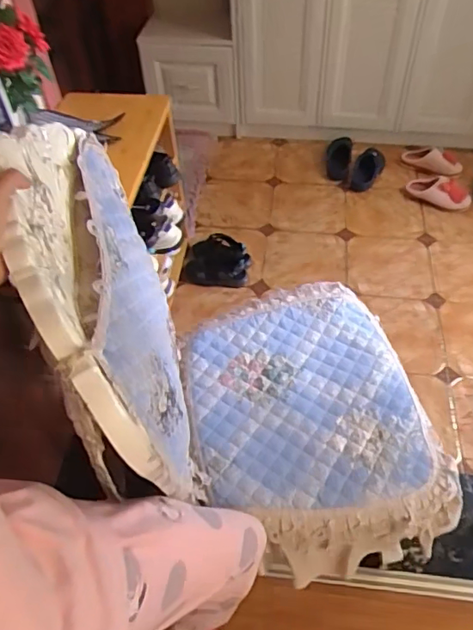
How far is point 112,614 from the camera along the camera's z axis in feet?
1.644

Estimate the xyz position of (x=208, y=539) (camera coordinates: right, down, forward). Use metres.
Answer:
(-0.037, 0.297, 0.722)

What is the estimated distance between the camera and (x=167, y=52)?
1910 mm

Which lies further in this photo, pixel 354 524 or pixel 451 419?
pixel 451 419

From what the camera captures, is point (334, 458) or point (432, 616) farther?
point (432, 616)

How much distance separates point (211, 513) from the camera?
78.0 centimetres

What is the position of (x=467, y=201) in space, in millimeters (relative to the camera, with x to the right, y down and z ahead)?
(867, -426, 1950)

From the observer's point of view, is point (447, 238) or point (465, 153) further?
point (465, 153)

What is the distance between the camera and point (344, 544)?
36.34 inches

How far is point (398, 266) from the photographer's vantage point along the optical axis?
5.893 feet

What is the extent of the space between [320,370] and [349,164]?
1252 millimetres

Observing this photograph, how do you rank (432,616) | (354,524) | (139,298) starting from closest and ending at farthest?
(139,298) → (354,524) → (432,616)

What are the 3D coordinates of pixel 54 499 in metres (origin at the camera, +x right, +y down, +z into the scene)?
(-0.177, 0.179, 0.530)

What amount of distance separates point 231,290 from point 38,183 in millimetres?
1166

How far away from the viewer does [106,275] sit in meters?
0.631

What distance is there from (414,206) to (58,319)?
5.683 ft

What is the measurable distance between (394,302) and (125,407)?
1.344m

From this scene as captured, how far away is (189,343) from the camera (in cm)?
110.7

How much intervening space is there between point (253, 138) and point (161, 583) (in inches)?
73.14

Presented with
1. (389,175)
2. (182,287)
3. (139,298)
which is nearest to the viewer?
(139,298)

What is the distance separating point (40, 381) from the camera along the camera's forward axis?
130.2 cm

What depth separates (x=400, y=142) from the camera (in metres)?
2.137

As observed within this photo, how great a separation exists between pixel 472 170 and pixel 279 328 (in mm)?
1356
